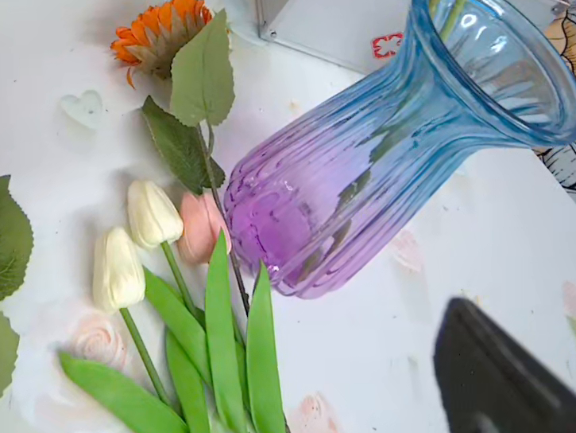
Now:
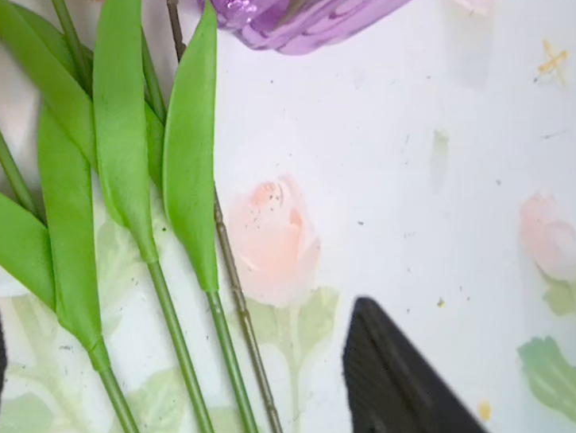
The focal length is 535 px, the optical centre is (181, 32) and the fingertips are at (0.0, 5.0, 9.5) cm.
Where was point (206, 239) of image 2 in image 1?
out of view
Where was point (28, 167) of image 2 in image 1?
[164, 383]
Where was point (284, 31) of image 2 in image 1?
[302, 285]
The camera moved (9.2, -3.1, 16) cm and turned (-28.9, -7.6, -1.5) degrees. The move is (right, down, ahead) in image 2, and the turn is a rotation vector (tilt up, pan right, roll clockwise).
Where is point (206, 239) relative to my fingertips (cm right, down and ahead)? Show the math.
Match in image 1: out of view, so can't triangulate
Depth by eye ≈ 21.3 cm
Right of the camera ≈ 1.0 cm
Down from the camera ≈ 7.7 cm
Offset = (right, down, depth) - fingertips = (1.0, 7.7, 21.3) - (0.0, 5.0, 9.5) = (1.0, 2.7, 11.8) cm
Between the fingers? no
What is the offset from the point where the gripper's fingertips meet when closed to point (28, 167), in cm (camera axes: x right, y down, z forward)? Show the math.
Match in image 1: (164, 383)
Lens distortion: small
Corrected for the turn = (164, 383) rotated by (28.9, 7.6, 1.5) degrees = (229, 74)
Parallax in x = 229 - 28 = 201 px
Pixels from centre = 229 - 181 = 48 px
Depth = (focal length * move right - pixels from centre * move ahead) / parallax = (535 * 9.2 - 48 * 16) / 201 = (4922 - 768) / 201 = 4154 / 201 = 20.7 cm
Right of the camera ≈ -5.9 cm
Down from the camera ≈ 4.9 cm
Offset = (right, down, depth) - fingertips = (-5.9, 4.9, 20.7) - (0.0, 5.0, 9.5) = (-5.9, -0.1, 11.2) cm
Between the fingers? no
